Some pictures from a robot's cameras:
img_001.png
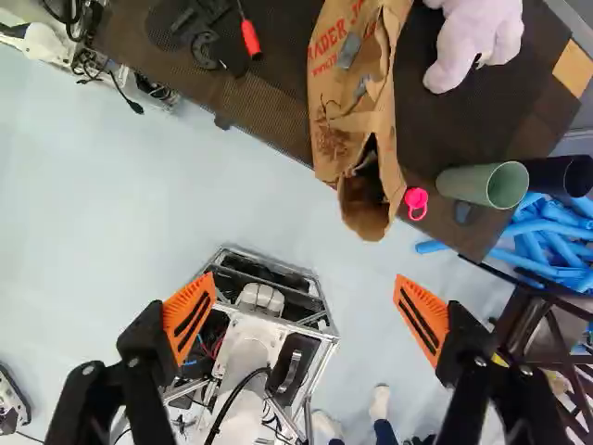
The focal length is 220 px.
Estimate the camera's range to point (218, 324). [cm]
About 80 cm
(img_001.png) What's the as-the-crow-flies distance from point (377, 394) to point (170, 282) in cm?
About 155 cm
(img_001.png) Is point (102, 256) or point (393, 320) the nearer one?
Point (102, 256)
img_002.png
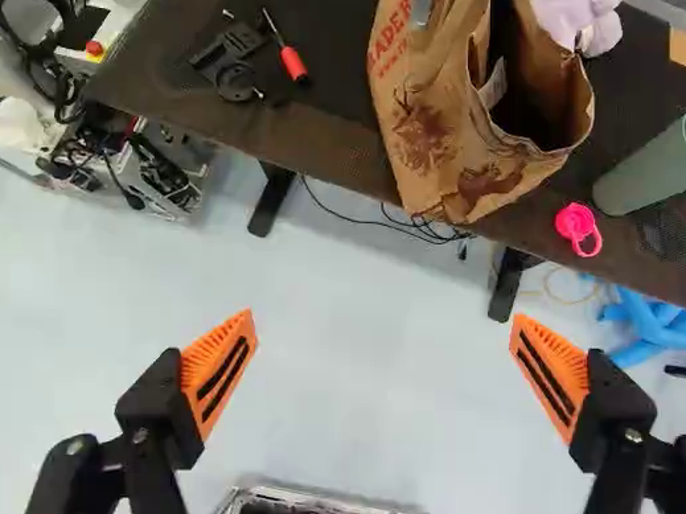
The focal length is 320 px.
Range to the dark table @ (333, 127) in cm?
About 52 cm
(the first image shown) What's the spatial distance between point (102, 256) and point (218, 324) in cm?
About 89 cm
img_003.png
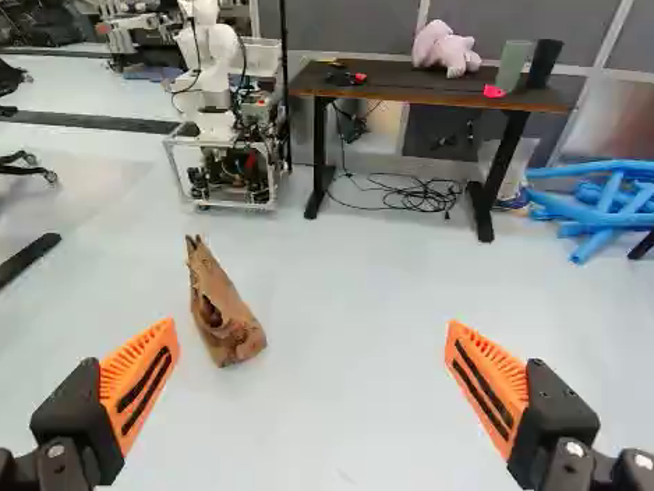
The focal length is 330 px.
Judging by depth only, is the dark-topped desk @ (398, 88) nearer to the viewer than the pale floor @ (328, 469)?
No
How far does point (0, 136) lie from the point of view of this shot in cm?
About 250 cm
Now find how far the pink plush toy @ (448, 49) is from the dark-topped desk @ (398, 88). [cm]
About 31 cm
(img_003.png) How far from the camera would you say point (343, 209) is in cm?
About 183 cm
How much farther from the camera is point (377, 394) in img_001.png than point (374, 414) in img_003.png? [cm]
55 cm
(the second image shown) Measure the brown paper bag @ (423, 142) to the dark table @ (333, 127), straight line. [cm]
About 16 cm
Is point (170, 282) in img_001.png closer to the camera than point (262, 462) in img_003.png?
No
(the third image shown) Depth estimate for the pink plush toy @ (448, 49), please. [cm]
About 147 cm
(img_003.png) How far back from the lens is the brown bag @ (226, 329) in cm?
About 90 cm
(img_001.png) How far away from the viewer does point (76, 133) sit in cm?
About 102 cm
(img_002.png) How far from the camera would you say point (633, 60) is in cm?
About 55 cm
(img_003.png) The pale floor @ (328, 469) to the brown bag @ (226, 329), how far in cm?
About 46 cm
